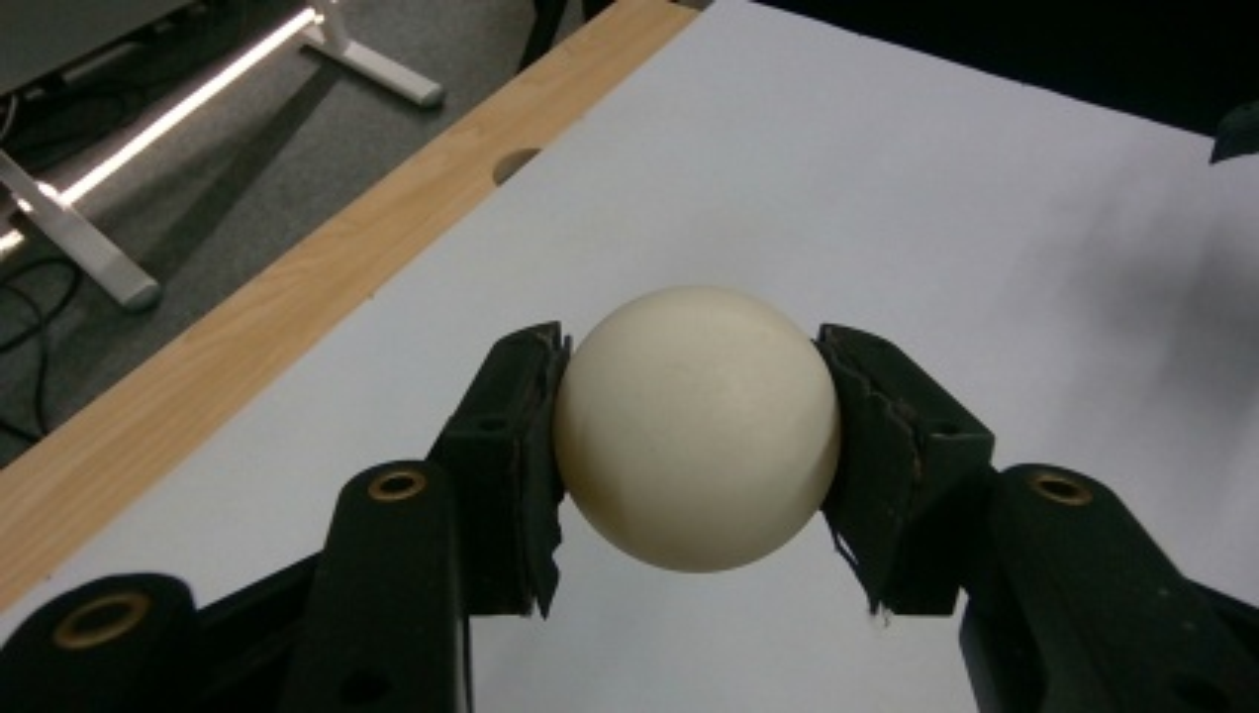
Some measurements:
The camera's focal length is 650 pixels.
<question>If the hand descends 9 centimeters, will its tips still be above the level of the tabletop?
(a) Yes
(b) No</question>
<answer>(a) Yes</answer>
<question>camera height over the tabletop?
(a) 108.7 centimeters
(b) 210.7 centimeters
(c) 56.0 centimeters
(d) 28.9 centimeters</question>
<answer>(d) 28.9 centimeters</answer>
